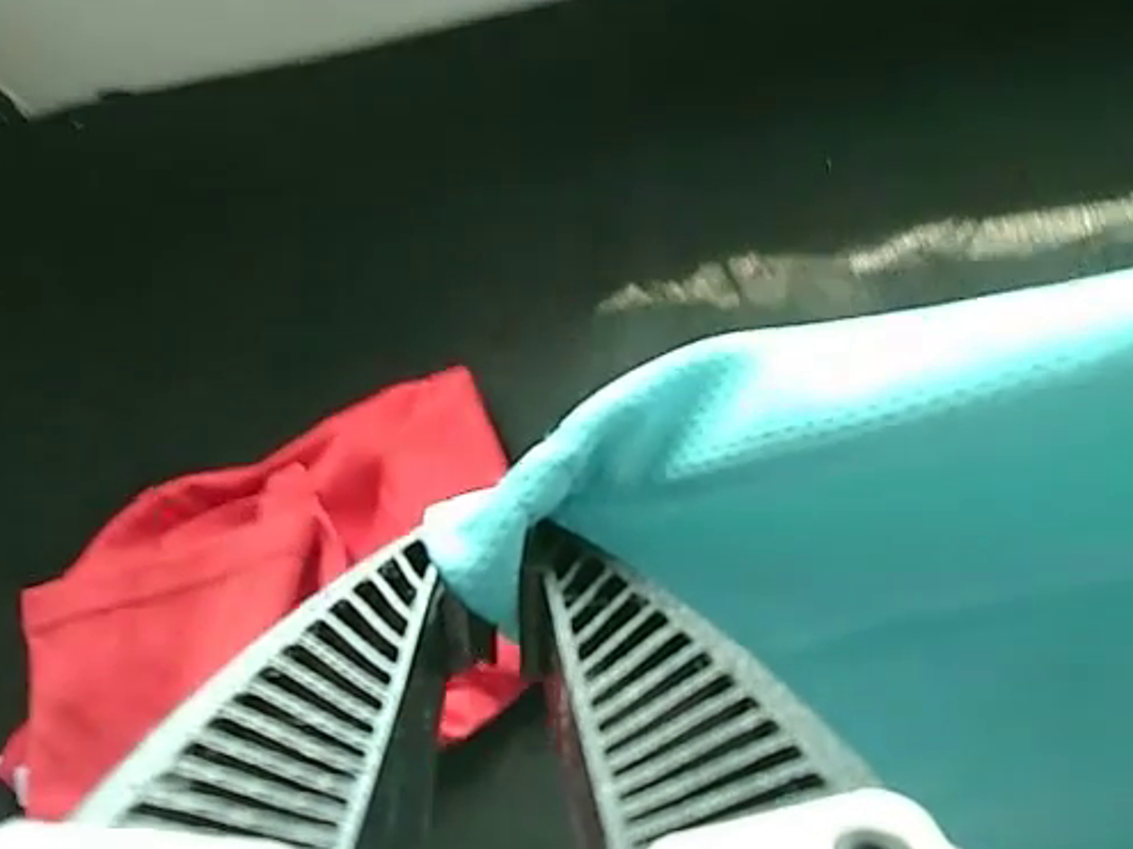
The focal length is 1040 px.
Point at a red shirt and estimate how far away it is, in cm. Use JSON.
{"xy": [252, 573], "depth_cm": 42.3}
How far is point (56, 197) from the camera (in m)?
0.63
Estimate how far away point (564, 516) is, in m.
0.13
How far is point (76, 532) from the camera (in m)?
0.49
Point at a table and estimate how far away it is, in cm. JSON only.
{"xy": [550, 161], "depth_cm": 51.9}
